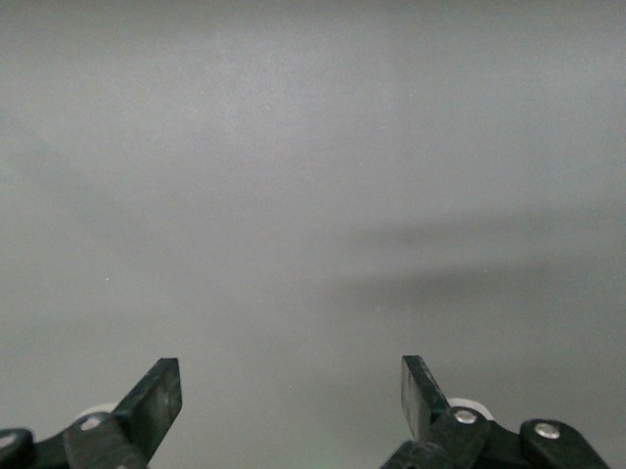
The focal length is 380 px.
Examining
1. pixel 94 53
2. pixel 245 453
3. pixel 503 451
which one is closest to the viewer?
pixel 503 451

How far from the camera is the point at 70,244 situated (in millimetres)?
547

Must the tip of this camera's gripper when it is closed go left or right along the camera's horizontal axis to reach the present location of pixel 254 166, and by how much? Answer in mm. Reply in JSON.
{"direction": "left", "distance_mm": 71}

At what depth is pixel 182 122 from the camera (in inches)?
19.58

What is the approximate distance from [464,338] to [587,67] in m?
0.383

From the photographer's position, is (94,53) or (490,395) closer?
(94,53)

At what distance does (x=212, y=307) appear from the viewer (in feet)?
1.835

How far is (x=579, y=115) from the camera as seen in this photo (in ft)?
1.539

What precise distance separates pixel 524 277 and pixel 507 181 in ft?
0.452

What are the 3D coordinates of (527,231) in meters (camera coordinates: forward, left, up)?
(0.507, -0.285, 0.010)

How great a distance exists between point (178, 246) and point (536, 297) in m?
0.511

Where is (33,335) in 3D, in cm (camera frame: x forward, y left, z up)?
(58.7, 44.2, -15.2)

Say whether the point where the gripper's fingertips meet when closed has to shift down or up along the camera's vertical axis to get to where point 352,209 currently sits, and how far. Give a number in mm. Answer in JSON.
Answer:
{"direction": "up", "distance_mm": 102}

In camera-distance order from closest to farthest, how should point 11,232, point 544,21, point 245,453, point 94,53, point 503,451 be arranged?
point 503,451 < point 544,21 < point 94,53 < point 11,232 < point 245,453

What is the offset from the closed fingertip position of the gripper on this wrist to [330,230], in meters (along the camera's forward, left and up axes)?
(0.357, -0.030, 0.074)

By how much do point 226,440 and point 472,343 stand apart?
0.421 m

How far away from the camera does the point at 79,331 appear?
1.908 ft

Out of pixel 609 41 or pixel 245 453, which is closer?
pixel 609 41

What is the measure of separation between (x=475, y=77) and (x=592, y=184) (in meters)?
0.208

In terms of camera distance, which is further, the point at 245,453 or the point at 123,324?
the point at 245,453

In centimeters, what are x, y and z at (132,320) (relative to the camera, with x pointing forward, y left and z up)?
(57.2, 27.9, -12.5)

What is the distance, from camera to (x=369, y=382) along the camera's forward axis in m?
0.576

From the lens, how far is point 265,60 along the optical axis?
473 millimetres

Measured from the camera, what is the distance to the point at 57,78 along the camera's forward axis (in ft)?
1.614

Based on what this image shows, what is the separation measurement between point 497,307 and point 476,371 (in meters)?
0.106

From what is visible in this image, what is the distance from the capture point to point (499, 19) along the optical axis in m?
0.448

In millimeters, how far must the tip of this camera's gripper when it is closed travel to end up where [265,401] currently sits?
476
